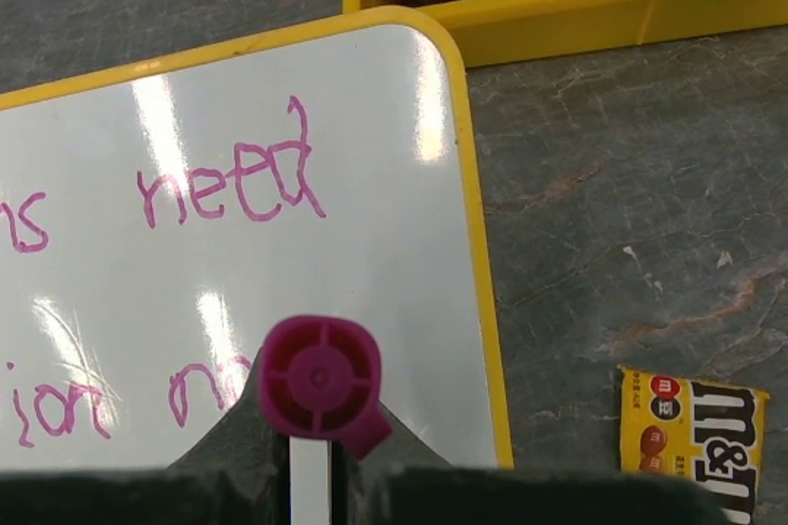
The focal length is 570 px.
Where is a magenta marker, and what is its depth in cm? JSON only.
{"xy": [317, 360], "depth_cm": 7.2}
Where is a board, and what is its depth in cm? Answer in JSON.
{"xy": [84, 250], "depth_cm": 22.3}
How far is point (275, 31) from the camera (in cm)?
19.7
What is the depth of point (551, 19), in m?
0.35
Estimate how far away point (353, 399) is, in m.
0.07
